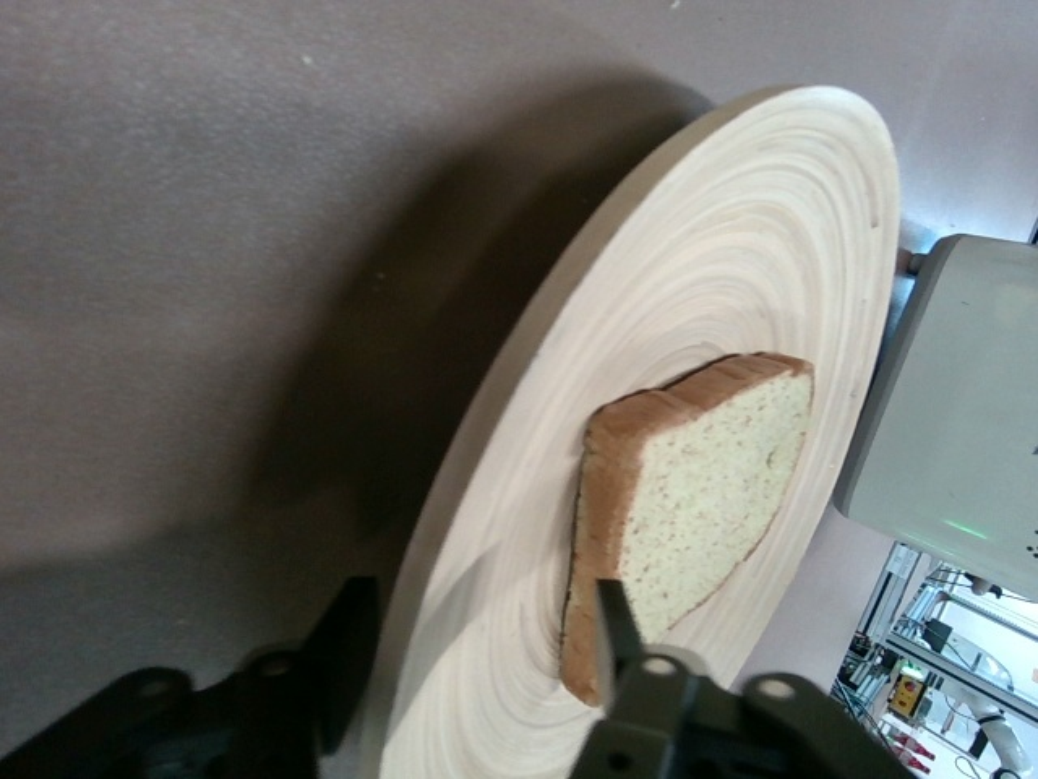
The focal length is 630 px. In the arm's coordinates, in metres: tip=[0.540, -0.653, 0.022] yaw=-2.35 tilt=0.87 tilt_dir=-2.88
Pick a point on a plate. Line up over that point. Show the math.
Plate: pixel (748, 239)
Going straight down, the gripper lands at: (475, 627)
Error right in the picture ≈ 0.126 m
Error up in the picture ≈ 0.079 m
Picture right, in the arm's axes = (cos(yaw), sin(yaw)) = (cos(-2.35), sin(-2.35)) = (-0.703, -0.711)
Picture up, in the arm's axes = (-sin(yaw), cos(yaw)) = (0.711, -0.703)
Move = error right * picture right + error up * picture up = 0.126 * (-0.703, -0.711) + 0.079 * (0.711, -0.703) = (-0.032, -0.145) m
Goal = tip + move = (0.540, -0.653) + (-0.032, -0.145) = (0.508, -0.798) m
Length of the move = sqrt((-0.032)^2 + (-0.145)^2) = 0.148 m
Already lined up (within 0.02 m)? 0.148 >= 0.02, so no
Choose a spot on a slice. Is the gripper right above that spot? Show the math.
Slice: pixel (690, 461)
Going straight down, the gripper lands at: (475, 627)
Error right in the picture ≈ 0.086 m
Error up in the picture ≈ 0.015 m
Picture right, in the arm's axes = (cos(yaw), sin(yaw)) = (cos(-2.35), sin(-2.35)) = (-0.703, -0.711)
Picture up, in the arm's axes = (-sin(yaw), cos(yaw)) = (0.711, -0.703)
Move = error right * picture right + error up * picture up = 0.086 * (-0.703, -0.711) + 0.015 * (0.711, -0.703) = (-0.050, -0.072) m
Goal = tip + move = (0.540, -0.653) + (-0.050, -0.072) = (0.490, -0.725) m
Length of the move = sqrt((-0.050)^2 + (-0.072)^2) = 0.088 m
Lined up (within 0.02 m)? 0.088 >= 0.02, so no
